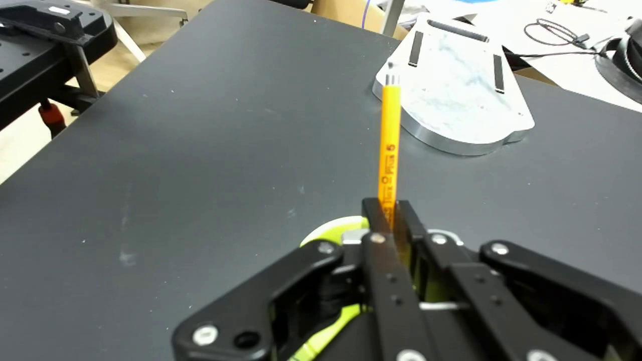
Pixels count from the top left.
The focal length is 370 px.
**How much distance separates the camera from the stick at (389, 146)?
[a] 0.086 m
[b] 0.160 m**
b

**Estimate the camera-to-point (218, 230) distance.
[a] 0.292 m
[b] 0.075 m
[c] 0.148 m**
a

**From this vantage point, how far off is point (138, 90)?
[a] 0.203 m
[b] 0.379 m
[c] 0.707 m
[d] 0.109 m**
b

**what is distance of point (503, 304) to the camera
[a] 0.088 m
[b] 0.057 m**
a

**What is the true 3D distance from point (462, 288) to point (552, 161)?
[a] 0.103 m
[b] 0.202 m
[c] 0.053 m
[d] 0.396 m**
d

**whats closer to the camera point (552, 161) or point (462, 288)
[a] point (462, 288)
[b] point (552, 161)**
a

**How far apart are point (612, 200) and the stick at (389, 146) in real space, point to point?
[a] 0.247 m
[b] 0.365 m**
b

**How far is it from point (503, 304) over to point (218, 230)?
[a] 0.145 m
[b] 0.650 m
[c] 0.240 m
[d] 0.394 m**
c

